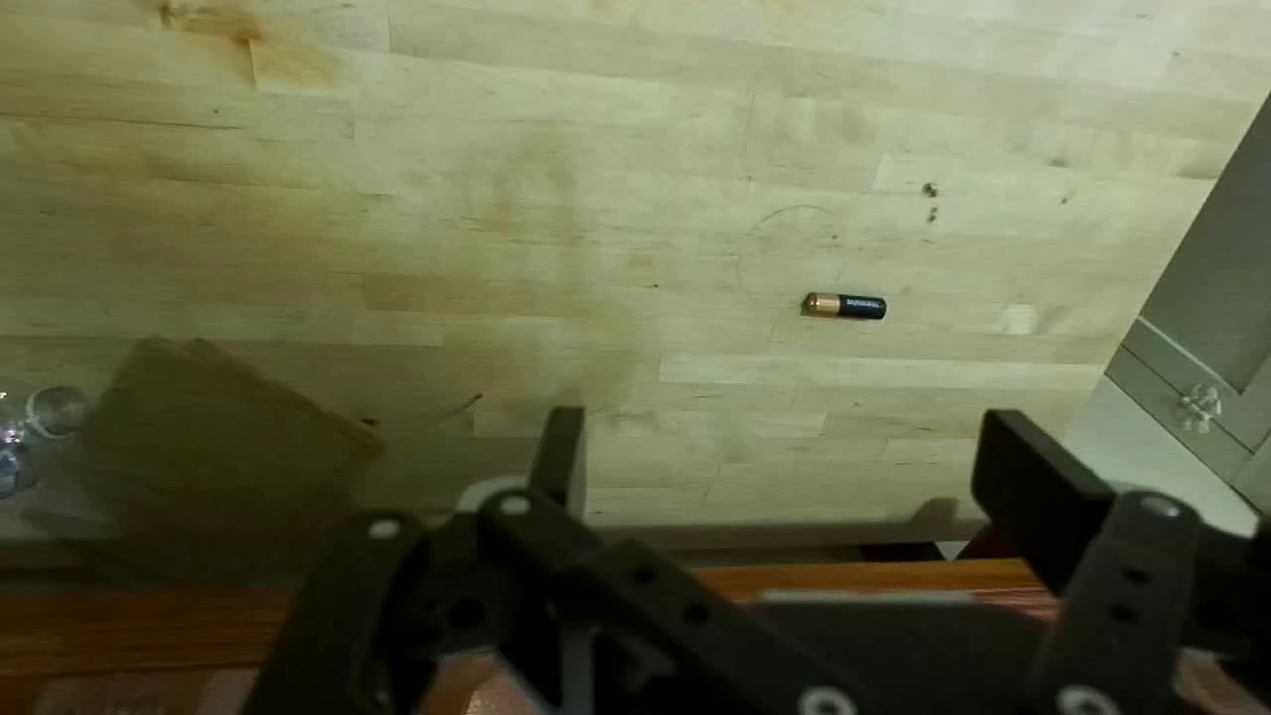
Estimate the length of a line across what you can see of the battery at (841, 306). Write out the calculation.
Physical size ≈ 5.5 cm
Edges: (800, 304), (887, 309)
Apparent size = sqrt((887 - 800)^2 + (309 - 304)^2) = 87 px
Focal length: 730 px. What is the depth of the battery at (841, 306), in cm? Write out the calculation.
Distance from the camera = focal length * physical size / apparent size = 730 * 5.5 / 87 = 46.1 cm
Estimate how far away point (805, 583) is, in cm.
48.9
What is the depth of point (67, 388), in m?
0.414
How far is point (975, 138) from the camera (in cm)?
41.1
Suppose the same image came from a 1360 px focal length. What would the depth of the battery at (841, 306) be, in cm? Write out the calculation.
Distance from the camera = focal length * physical size / apparent size = 1360 * 5.5 / 87 = 86.0 cm
